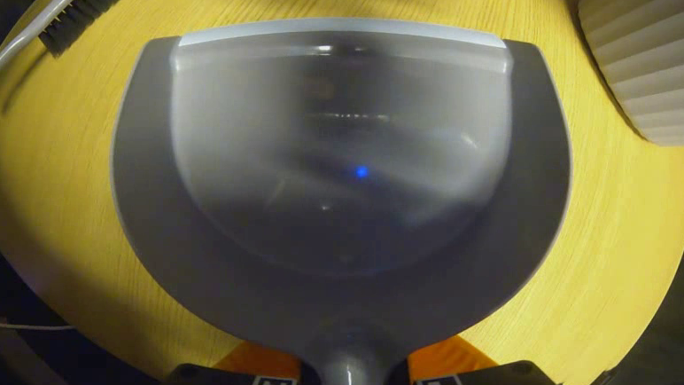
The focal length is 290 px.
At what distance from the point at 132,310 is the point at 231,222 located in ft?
0.365

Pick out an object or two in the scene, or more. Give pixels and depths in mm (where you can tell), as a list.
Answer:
- grey dustpan (343,159): 137 mm
- yellow wooden bench (603,248)
- small broom (73,13)
- ribbed white bin (675,80)

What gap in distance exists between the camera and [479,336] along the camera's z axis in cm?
14.4

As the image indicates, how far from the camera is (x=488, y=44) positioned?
4.85 inches

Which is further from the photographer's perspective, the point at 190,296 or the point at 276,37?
the point at 276,37

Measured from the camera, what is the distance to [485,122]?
134 mm

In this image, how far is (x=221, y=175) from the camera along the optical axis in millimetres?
138

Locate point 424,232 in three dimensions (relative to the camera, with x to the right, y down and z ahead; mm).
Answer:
(42, 24, 138)

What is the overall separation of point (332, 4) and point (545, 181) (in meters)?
0.159

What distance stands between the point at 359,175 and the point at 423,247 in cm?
5.4

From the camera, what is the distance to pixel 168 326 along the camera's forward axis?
13.8cm

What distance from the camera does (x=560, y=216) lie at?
8.7 centimetres

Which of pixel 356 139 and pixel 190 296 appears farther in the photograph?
pixel 356 139

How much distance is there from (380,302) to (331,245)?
0.041 m

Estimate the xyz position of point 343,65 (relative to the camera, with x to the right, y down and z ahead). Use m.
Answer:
(0.000, -0.073, 0.131)

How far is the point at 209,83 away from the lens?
13.1 centimetres

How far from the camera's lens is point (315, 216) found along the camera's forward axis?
0.139 meters

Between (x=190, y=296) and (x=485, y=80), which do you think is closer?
(x=190, y=296)
